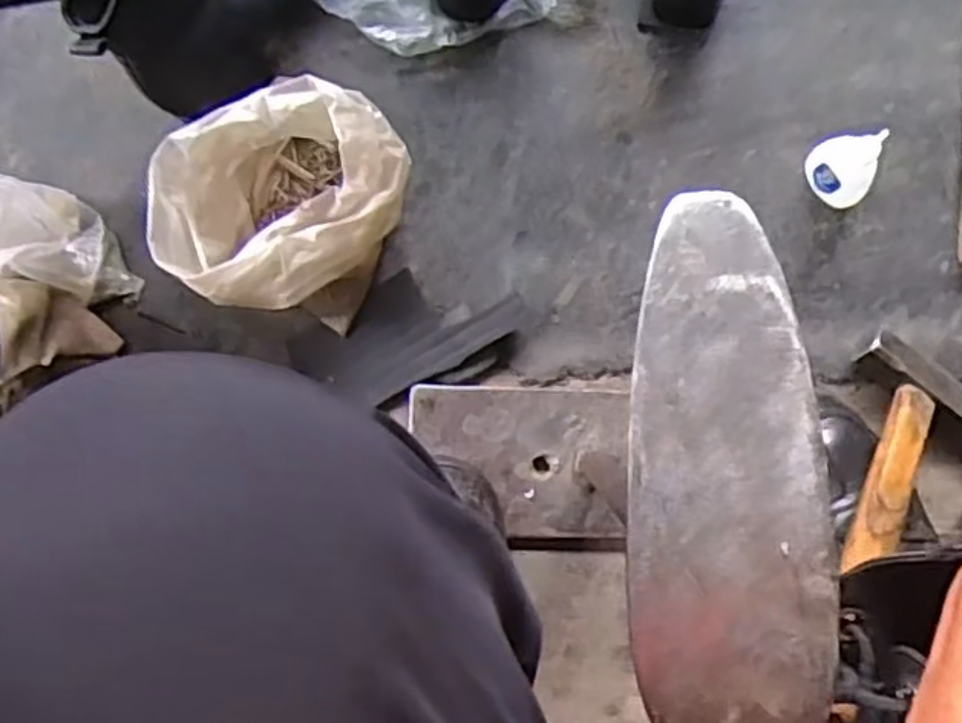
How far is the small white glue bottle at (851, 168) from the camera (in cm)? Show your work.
Endpoints: (803, 167), (878, 167)
Actual span ~ 4.7 cm
Span in the image = 878 - 803 = 75 px
Focal length ~ 880 px
Distance = focal length * actual span / span in the image = 880 * 4.7 / 75 = 55.1 cm
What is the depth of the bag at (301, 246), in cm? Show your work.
Endpoints: (146, 204), (403, 204)
Actual span ~ 15.9 cm
Span in the image = 403 - 146 = 257 px
Distance = focal length * actual span / span in the image = 880 * 15.9 / 257 = 54.4 cm
